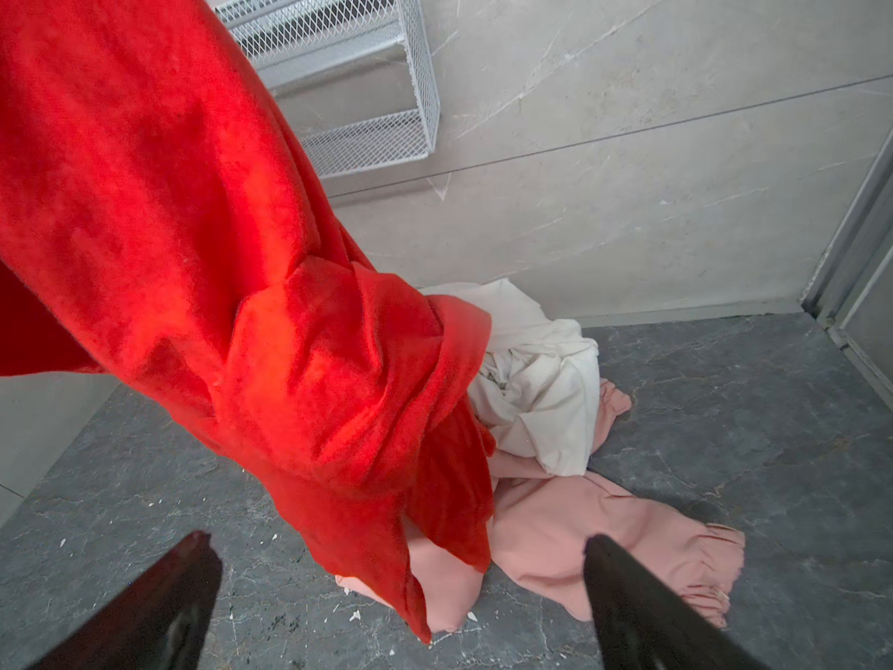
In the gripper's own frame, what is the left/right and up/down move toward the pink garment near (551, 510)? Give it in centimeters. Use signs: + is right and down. (14.4, 20.9)
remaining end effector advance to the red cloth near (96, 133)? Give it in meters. 0.068
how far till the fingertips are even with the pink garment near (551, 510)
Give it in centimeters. 18.1
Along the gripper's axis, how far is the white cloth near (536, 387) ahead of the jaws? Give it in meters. 0.258
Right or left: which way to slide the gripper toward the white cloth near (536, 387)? right
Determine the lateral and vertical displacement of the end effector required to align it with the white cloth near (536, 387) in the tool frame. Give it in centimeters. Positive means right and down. (14.3, 13.1)
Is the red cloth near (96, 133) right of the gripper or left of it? left
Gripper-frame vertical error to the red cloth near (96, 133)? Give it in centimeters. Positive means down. -8.7
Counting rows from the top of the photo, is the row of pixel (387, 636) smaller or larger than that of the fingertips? larger
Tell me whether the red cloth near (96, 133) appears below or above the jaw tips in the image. above
